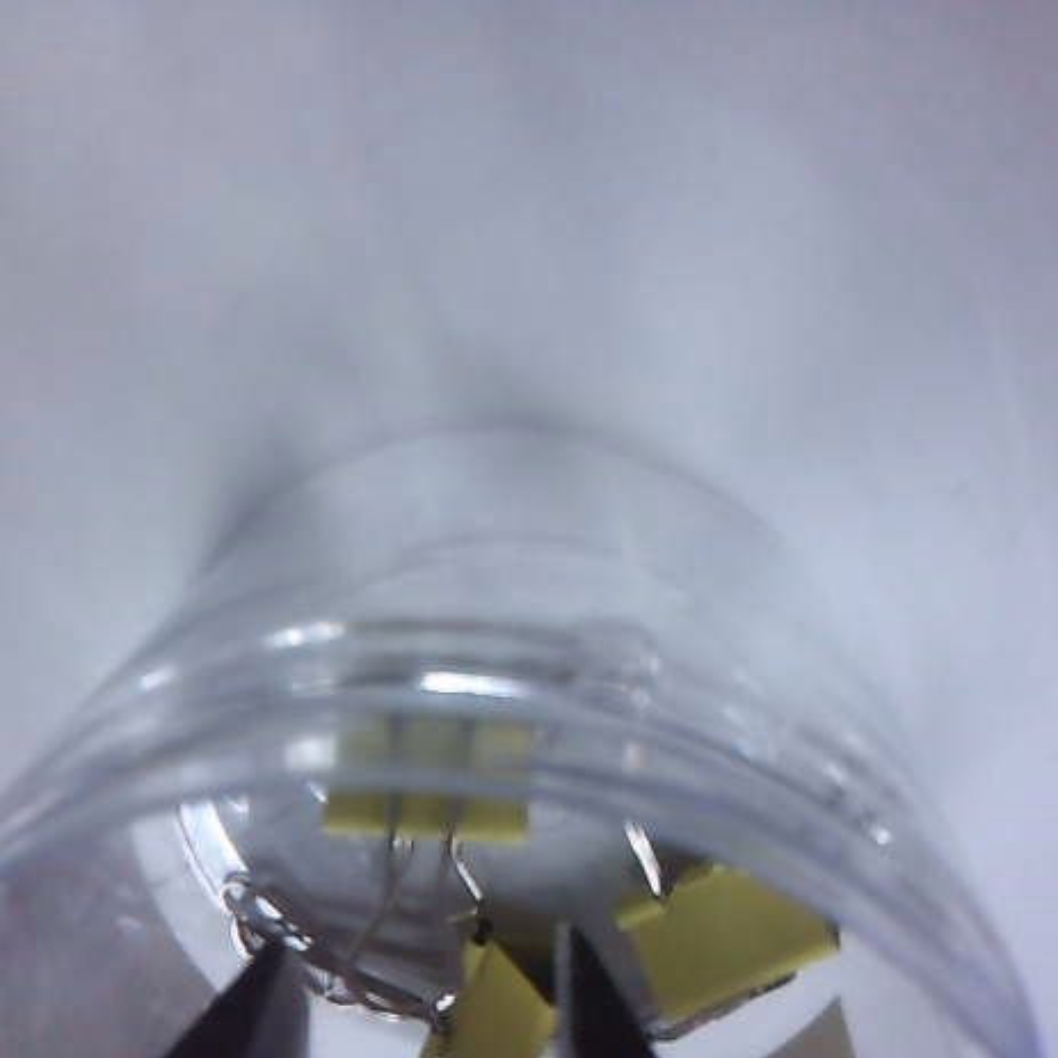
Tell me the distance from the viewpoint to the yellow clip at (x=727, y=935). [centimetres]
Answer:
approximately 13.9 centimetres
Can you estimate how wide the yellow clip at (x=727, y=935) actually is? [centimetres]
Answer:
approximately 2.2 centimetres
